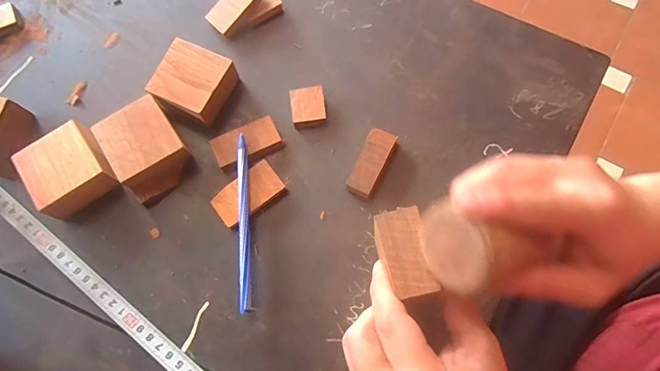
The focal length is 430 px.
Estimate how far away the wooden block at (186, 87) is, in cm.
36.2
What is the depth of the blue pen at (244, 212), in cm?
32.6
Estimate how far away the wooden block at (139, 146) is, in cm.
34.7
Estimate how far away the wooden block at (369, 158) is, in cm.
34.1
